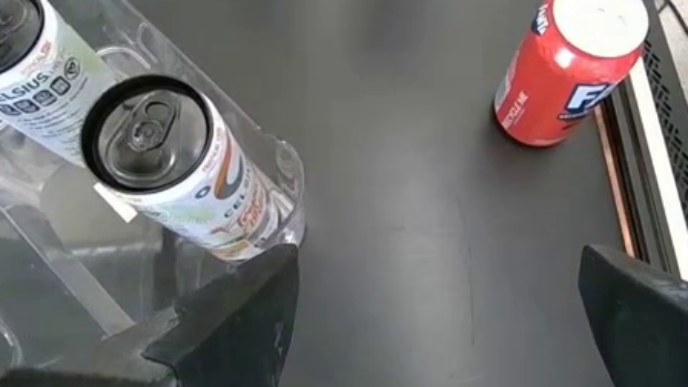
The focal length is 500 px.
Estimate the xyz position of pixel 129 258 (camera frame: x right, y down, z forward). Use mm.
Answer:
(-149, 45, 363)

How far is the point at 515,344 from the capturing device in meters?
0.34

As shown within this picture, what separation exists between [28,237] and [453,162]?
31.0 centimetres

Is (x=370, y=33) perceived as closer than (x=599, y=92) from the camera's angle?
No

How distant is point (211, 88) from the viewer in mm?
398

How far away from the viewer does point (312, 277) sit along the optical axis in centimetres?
35.3

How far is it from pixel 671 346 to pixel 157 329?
7.5cm

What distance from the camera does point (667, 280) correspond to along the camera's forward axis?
80 mm

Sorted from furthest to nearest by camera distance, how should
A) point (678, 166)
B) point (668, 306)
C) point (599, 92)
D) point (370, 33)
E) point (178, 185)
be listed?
point (678, 166) → point (370, 33) → point (599, 92) → point (178, 185) → point (668, 306)

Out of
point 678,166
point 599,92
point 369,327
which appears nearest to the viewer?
point 599,92

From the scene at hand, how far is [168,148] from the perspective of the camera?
21.0cm

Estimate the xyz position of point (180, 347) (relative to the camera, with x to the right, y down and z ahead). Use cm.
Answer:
(-2.0, 1.9, 6.5)

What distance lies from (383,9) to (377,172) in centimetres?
14.6

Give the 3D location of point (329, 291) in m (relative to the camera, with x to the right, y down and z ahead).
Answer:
(-0.009, 0.068, 0.350)

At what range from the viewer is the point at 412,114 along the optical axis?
385 mm

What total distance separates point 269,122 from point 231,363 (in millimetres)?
325

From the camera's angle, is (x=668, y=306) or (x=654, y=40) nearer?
(x=668, y=306)

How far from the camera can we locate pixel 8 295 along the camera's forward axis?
1.178 ft

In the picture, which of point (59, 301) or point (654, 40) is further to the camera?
point (654, 40)

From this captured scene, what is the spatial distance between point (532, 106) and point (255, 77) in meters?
0.21

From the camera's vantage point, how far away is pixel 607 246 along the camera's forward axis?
350mm

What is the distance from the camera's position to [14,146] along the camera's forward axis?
1.269ft

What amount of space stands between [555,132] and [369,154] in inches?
5.38
